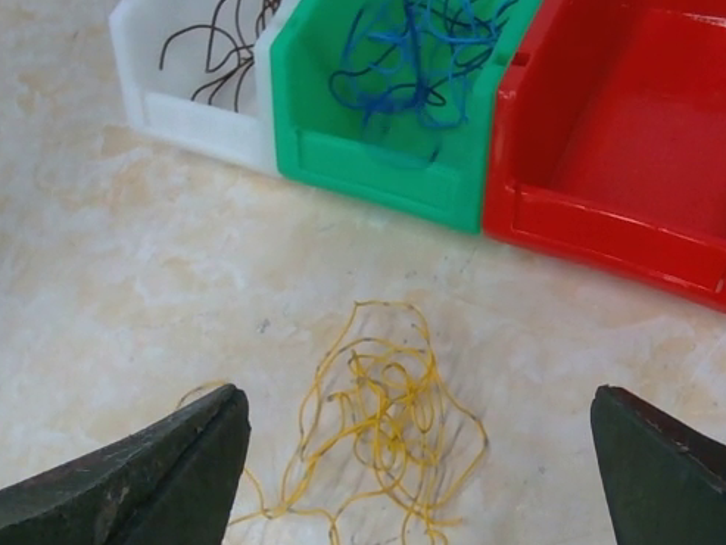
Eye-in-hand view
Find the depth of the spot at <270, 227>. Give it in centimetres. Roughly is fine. 38 centimetres
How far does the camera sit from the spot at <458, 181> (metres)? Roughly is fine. 0.29 metres
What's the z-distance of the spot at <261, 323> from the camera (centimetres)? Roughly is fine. 35 centimetres
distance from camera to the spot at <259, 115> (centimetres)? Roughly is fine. 34 centimetres
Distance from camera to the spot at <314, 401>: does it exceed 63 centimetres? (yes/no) No
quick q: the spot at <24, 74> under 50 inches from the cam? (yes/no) Yes
